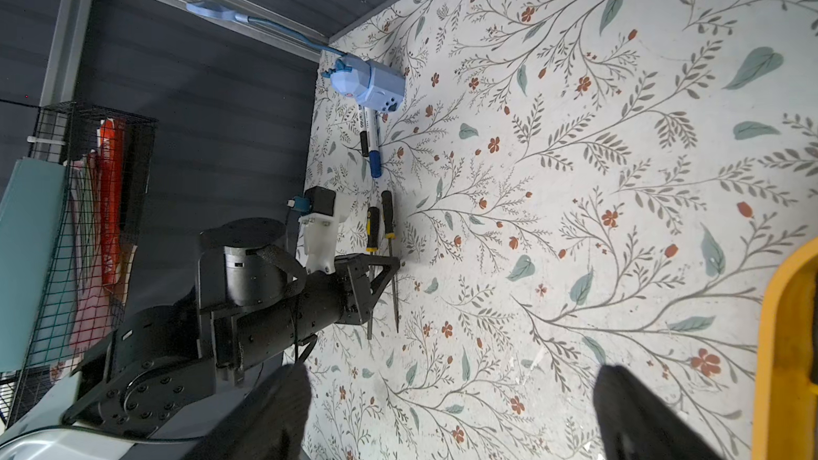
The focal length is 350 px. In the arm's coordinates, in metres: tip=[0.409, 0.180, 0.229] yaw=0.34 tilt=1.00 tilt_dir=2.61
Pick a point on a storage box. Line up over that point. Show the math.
Storage box: at (773, 309)
Going straight down, the gripper lands at: (680, 317)
Offset right in the picture ~ 0.055 m
Offset up in the picture ~ 0.012 m
Picture right, in the arm's axes = (cos(yaw), sin(yaw)) = (cos(0.34), sin(0.34)) = (0.943, 0.333)
Picture up, in the arm's axes = (-sin(yaw), cos(yaw)) = (-0.333, 0.943)
Move = offset right * picture right + offset up * picture up = 0.055 * (0.943, 0.333) + 0.012 * (-0.333, 0.943) = (0.048, 0.030) m
Goal = tip + move = (0.409, 0.180) + (0.048, 0.030) = (0.457, 0.210) m
Distance to move = sqrt(0.048**2 + 0.030**2) = 0.057 m
Lined up already (within 0.02 m)? 0.057 >= 0.02, so no
